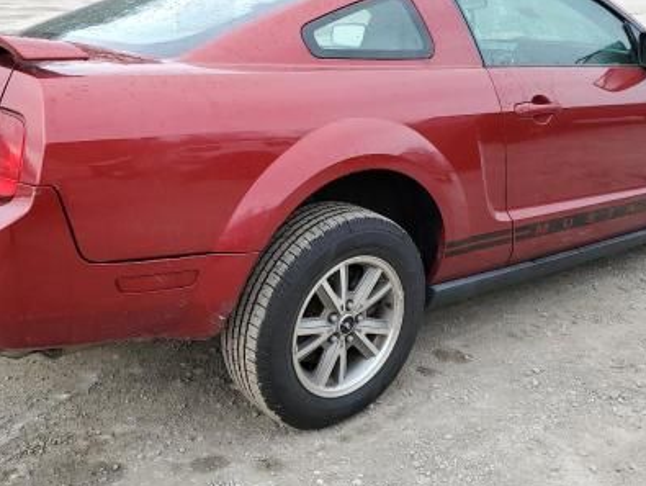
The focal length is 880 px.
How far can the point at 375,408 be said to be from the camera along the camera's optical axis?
317cm

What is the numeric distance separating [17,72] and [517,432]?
6.48 ft

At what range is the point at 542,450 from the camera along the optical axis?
9.56 feet

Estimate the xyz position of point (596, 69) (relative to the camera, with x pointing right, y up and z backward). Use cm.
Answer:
(116, 74, -372)

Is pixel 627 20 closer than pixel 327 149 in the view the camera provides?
No

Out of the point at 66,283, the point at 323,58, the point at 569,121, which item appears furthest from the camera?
the point at 569,121

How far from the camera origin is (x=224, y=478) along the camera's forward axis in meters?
2.75

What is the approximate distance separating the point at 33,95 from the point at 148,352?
1.48m

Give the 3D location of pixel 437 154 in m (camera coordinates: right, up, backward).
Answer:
(0.40, 0.31, -3.09)

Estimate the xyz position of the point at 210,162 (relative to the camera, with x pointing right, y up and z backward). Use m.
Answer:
(-0.33, 0.23, -2.53)

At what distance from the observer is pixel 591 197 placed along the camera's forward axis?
3.74 metres

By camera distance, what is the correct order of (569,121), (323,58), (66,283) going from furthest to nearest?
(569,121)
(323,58)
(66,283)

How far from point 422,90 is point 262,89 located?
0.67 meters

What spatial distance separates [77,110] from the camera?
232 cm

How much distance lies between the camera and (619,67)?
3818 mm

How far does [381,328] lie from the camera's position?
3.11 meters

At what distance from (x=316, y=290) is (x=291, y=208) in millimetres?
310

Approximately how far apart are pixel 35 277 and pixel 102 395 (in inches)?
39.2

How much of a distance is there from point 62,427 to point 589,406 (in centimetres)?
185

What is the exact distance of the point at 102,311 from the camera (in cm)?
250

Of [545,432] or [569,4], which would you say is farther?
[569,4]

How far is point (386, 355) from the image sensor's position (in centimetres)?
312

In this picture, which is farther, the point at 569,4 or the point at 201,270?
the point at 569,4
